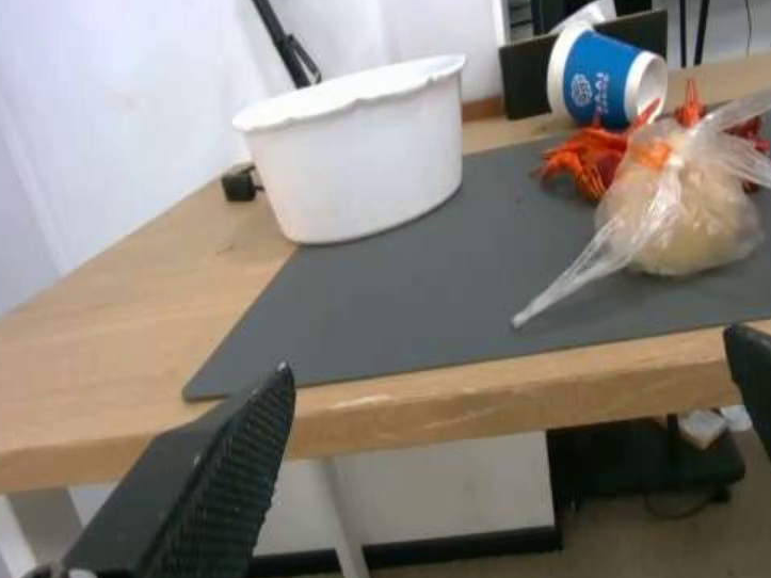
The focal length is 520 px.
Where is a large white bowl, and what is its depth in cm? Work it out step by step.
Pixel: (357, 153)
Edge pixels: (262, 184), (461, 123)
Span in pixels = √((461 − 262)² + (184 − 123)²) = 208 px
Actual span ≈ 18.6 cm
Distance = focal length × actual span / span in pixels = 520 × 18.6 / 208 = 46.5 cm
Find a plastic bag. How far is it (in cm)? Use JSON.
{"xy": [674, 217], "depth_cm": 26.9}
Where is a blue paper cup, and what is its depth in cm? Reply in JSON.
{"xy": [603, 78], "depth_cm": 56.0}
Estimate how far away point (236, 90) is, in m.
0.863
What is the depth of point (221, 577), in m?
0.089
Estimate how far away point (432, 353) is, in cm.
28.8
